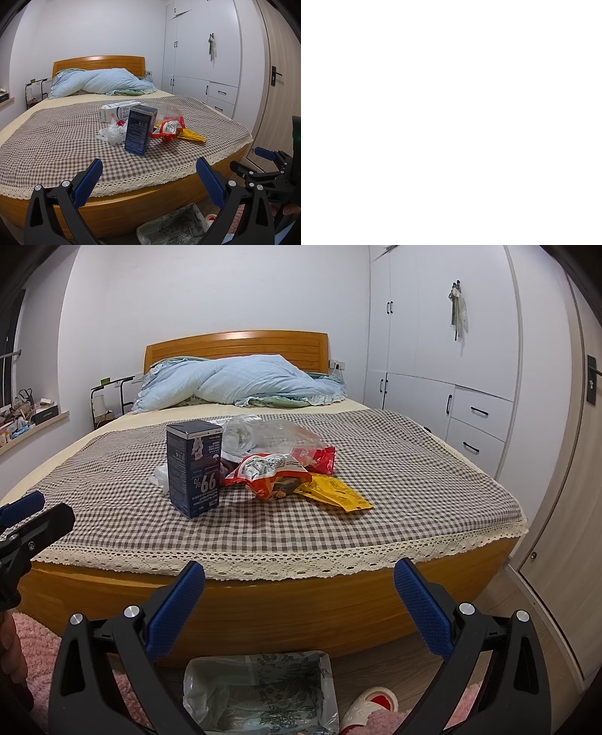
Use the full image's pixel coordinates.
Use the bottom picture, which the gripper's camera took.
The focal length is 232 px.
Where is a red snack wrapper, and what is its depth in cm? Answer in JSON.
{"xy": [273, 473], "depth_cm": 33.7}
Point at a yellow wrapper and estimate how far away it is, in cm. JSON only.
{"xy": [333, 494], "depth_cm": 37.7}
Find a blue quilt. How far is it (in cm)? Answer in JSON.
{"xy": [241, 385], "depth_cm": 120.0}
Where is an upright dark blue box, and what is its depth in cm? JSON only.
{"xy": [194, 467], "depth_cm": 28.7}
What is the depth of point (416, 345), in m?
1.253
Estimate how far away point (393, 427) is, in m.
0.778
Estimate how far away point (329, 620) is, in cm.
33.1
